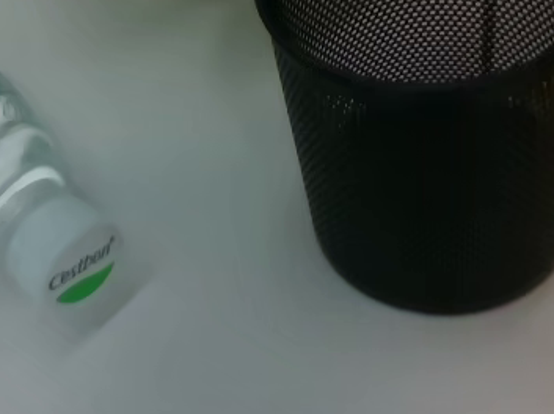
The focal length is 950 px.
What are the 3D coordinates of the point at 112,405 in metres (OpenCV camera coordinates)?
(-0.050, 0.060, 0.286)

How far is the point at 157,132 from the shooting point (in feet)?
1.12

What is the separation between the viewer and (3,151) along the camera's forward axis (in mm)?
283

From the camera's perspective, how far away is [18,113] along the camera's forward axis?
0.968 ft

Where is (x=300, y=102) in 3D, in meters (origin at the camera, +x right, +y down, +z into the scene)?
(0.006, -0.025, 0.226)

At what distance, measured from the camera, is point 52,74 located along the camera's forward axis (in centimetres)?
36.5

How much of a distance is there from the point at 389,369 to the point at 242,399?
4.4 cm

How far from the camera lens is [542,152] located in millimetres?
228

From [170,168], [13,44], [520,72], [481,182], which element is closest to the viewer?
[520,72]

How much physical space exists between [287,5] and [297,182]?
0.09 meters

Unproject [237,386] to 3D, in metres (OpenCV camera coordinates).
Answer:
(-0.012, 0.054, 0.283)

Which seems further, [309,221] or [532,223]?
[309,221]

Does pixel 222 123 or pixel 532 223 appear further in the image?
pixel 222 123

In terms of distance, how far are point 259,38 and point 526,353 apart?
0.505ft

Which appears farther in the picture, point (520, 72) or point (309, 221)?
point (309, 221)

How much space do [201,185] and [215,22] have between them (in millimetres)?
76

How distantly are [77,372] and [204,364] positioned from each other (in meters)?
0.04

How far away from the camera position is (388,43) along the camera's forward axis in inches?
11.21

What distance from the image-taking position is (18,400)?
291mm

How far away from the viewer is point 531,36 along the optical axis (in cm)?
26.4

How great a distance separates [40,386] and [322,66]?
14.9 cm

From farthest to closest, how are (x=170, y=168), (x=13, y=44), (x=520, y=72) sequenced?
(x=13, y=44) > (x=170, y=168) > (x=520, y=72)

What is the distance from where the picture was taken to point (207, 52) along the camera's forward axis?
359 millimetres
